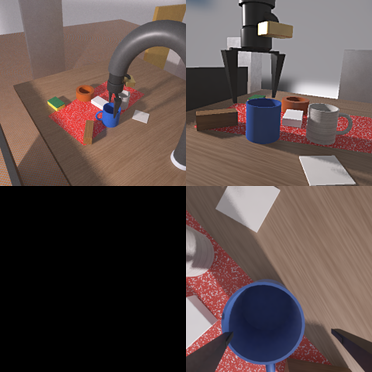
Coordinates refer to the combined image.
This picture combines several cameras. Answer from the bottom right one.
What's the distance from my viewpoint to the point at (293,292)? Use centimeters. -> 24.1 cm.
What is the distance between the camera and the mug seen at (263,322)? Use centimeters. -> Estimated at 23.7 cm.
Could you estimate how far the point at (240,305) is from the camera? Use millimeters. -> Depth: 223 mm.
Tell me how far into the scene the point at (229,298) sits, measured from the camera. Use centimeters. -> Around 14.7 cm.
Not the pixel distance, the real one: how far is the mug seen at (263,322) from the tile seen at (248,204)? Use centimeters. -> roughly 19.7 cm
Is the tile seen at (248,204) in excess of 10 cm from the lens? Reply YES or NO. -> YES
